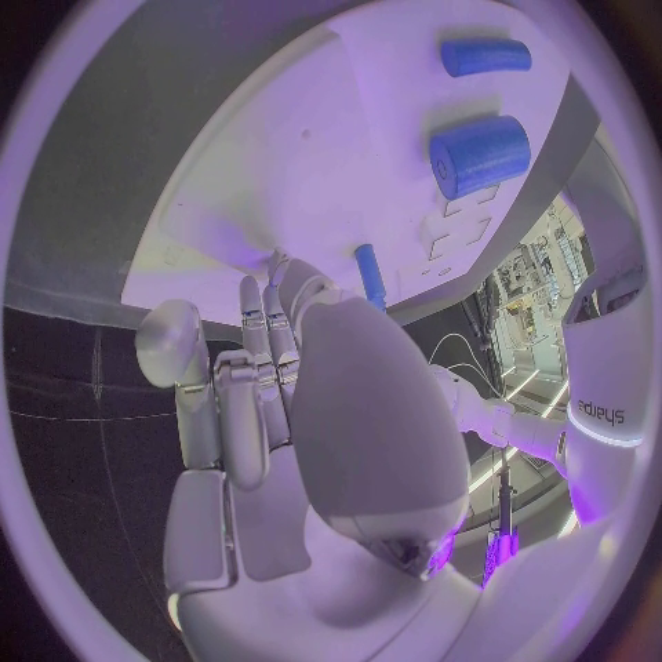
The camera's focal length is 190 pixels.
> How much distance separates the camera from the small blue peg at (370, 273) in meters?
0.142 m
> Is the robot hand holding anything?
No, the hand doesn't appear to be holding anything, though a fingertip is at or near the white surface.
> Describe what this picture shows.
A fisheye view shows a pale robotic hand beside a white board with blue cylinders on it, with another robot part and a brightly lit workspace to the right.
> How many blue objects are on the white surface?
There are three blue objects on the white surface.
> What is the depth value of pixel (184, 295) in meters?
0.153 m
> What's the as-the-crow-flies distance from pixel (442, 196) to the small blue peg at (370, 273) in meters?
0.081 m
